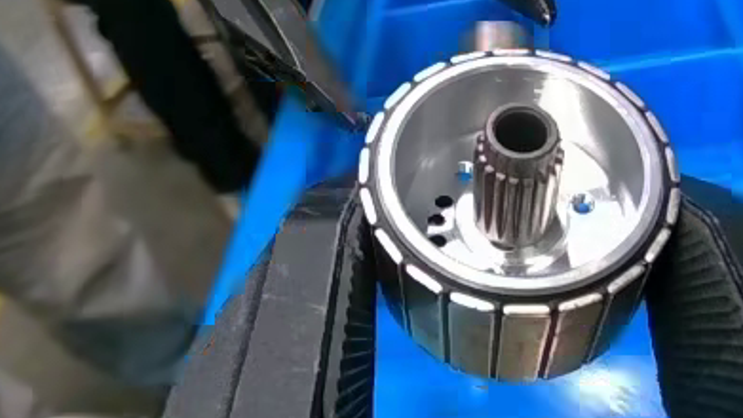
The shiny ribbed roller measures 3.4 centimeters across.
